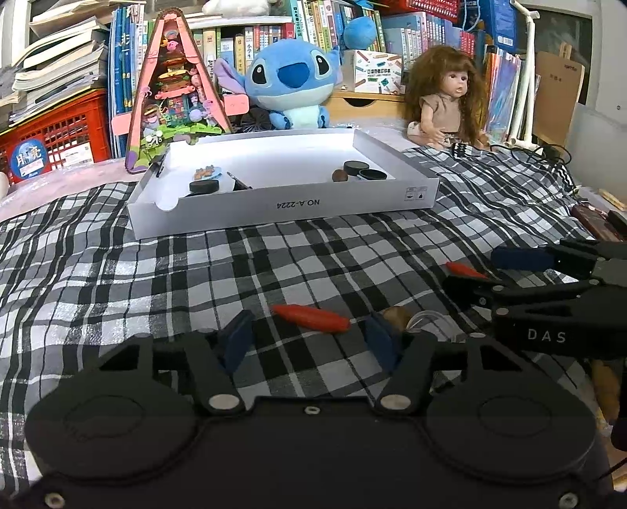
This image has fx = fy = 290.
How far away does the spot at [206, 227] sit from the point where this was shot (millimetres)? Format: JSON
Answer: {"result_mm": 237}
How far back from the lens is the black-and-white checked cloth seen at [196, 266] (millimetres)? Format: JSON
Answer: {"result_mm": 205}
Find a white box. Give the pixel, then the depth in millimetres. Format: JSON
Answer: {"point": [281, 211], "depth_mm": 249}
